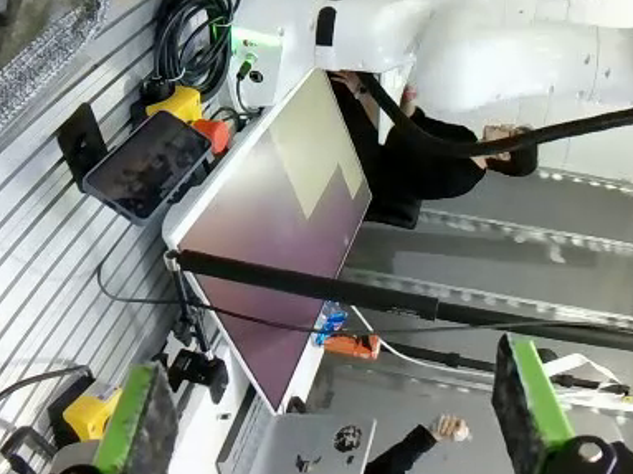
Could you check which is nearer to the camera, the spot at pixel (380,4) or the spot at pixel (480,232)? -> the spot at pixel (380,4)
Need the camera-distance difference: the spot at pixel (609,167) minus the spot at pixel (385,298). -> 3.22 metres
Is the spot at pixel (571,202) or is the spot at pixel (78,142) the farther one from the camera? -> the spot at pixel (571,202)
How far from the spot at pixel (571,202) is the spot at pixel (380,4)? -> 3.46 metres
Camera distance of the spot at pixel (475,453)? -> 2.92 metres
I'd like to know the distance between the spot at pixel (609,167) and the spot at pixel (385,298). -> 3.81 metres
